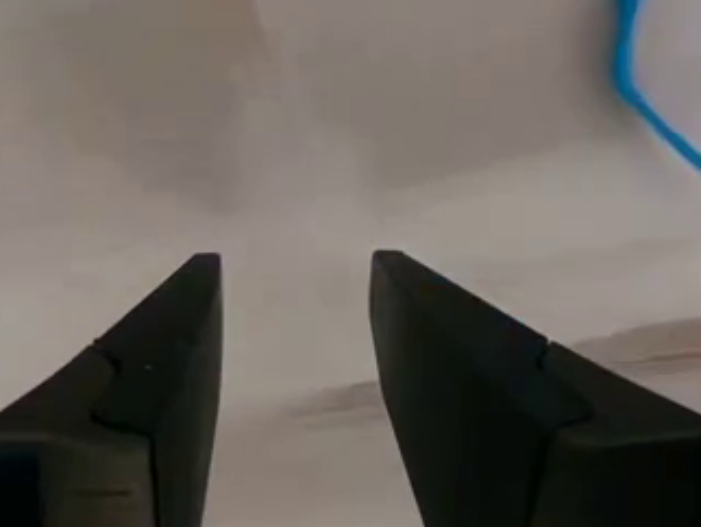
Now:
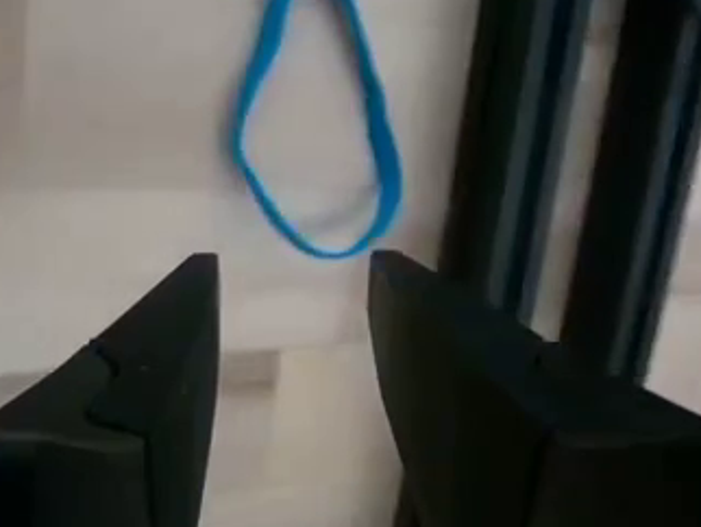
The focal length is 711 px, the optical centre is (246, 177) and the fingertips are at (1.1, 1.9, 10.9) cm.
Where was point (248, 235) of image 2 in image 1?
[663, 185]
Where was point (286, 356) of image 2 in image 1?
out of view
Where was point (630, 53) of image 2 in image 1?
out of view
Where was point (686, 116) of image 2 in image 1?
out of view
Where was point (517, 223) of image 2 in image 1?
out of view
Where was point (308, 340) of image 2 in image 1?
out of view
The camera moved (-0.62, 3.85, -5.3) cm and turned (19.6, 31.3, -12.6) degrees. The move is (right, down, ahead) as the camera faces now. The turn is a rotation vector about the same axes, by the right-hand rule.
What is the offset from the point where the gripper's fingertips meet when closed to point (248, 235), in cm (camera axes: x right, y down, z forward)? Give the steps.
Same point in image 1: (663, 185)
Lens distortion: small
Corrected for the turn = (663, 185) rotated by (-19.6, -31.3, 12.6) degrees = (210, 470)
Parallax in y = 470 - 235 = 235 px
Pixels from centre = 470 - 177 = 293 px
Depth = (focal length * move down - pixels from centre * move ahead) / parallax = (711 * 3.85 - 293 * (-5.3)) / 235 = (2737.35 - (-1552.9)) / 235 = 4290.25 / 235 = 18.3 cm
Right of the camera = (x - centre x) * depth / focal length = (248 - 246) * 18.3 / 711 = 0.1 cm
Down from the camera = (y - centre y) * depth / focal length = (235 - 177) * 18.3 / 711 = 1.5 cm
Offset = (right, down, depth) - fingertips = (0.1, 1.5, 18.3) - (1.1, 1.9, 10.9) = (-1.0, -0.4, 7.4) cm
Between the fingers? no
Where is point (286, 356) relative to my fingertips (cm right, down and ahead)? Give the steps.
Same point in image 1: out of view, so can't triangulate
Estimated depth: about 19.5 cm
Right of the camera = (x - centre x) * depth / focal length = (286 - 246) * 19.5 / 711 = 1.1 cm
Down from the camera = (y - centre y) * depth / focal length = (356 - 177) * 19.5 / 711 = 4.9 cm
Offset = (right, down, depth) - fingertips = (1.1, 4.9, 19.5) - (1.1, 1.9, 10.9) = (0.0, 3.0, 8.6) cm
Between the fingers? no
